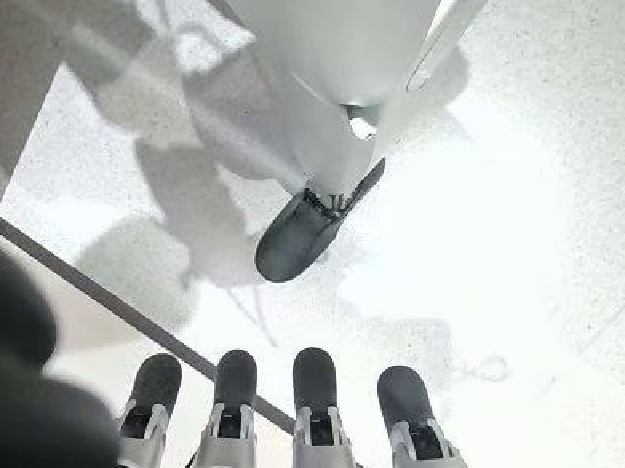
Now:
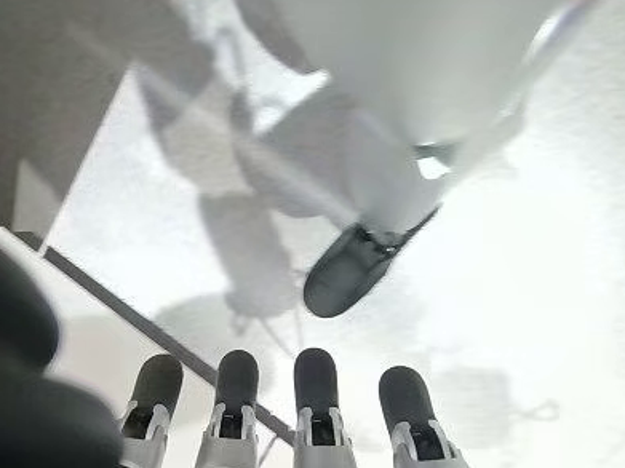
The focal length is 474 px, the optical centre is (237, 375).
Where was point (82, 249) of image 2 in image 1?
[35, 221]
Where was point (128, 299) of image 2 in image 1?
[86, 271]
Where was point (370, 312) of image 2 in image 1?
[320, 275]
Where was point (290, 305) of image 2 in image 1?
[244, 271]
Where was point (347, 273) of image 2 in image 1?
[298, 238]
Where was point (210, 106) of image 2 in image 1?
[155, 70]
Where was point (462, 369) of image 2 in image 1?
[405, 324]
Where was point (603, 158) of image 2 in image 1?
[531, 121]
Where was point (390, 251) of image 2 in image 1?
[337, 215]
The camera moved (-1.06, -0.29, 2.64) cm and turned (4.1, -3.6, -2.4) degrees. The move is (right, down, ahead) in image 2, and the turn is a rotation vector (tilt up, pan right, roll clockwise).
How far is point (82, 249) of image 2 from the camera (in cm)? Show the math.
Match in image 1: (35, 221)
Lens distortion: small
Without the rotation = (35, 221) rotated by (-4.1, 3.6, 2.4) degrees = (79, 254)
Disparity in y = 254 - 249 = 5 px, too small to triangulate
Depth by eye: about 59.5 cm
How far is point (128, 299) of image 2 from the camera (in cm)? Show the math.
Match in image 1: (86, 271)
Lens distortion: small
Without the rotation = (86, 271) rotated by (-4.1, 3.6, 2.4) degrees = (124, 302)
Disparity in x = 124 - 128 = -4 px, too small to triangulate
Depth by eye: about 59.0 cm
